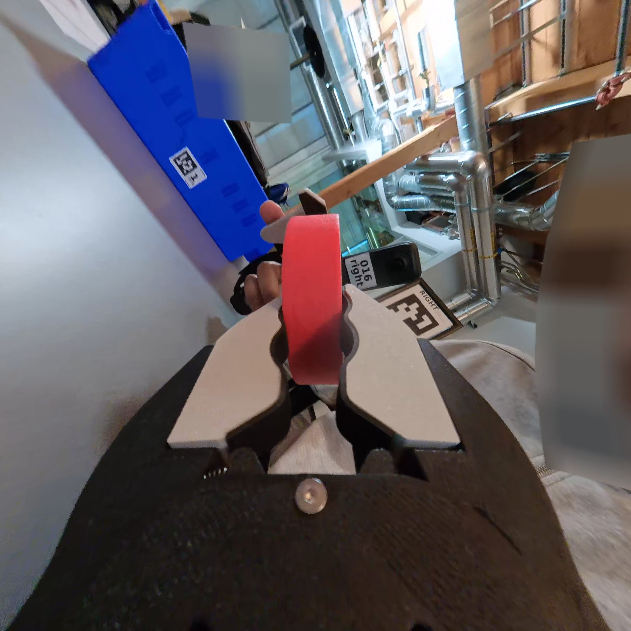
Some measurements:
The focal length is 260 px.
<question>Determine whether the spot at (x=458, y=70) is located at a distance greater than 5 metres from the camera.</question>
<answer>no</answer>
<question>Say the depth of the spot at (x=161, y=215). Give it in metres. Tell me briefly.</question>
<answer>The camera is 0.27 metres from the spot at (x=161, y=215).</answer>
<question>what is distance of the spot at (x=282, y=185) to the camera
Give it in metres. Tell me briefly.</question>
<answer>Somewhere near 2.07 metres.</answer>
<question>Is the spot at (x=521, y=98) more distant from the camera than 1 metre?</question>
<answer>yes</answer>
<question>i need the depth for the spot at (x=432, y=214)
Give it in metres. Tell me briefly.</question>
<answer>Looks like 4.07 metres.</answer>
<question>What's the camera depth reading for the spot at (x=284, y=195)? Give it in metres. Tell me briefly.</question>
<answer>Its depth is about 2.01 metres.</answer>
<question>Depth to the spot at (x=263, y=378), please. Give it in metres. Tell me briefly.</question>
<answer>Maybe 0.08 metres.</answer>
